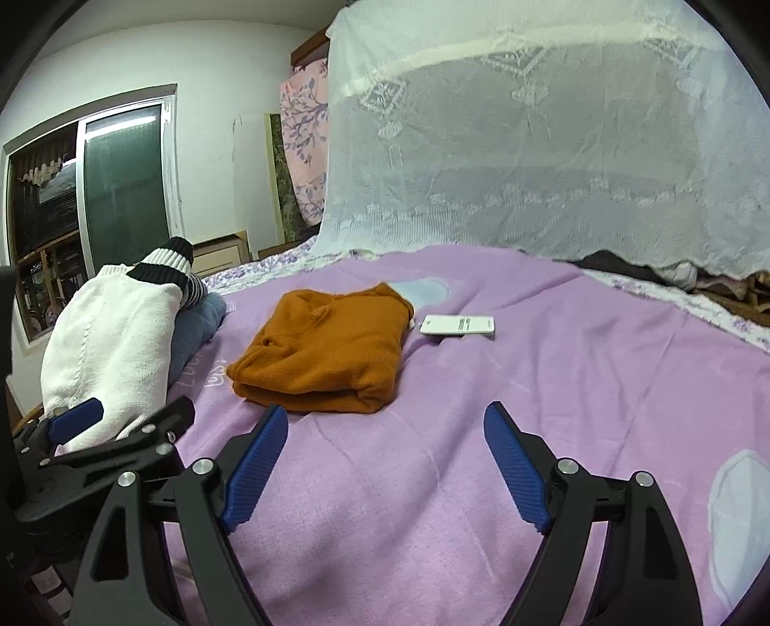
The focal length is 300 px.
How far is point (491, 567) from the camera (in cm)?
11.1
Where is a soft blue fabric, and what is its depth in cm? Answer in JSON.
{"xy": [198, 332], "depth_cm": 36.3}
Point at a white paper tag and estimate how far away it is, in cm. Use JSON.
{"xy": [457, 325], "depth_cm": 32.9}
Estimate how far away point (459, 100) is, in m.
0.60
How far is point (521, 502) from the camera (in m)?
0.07
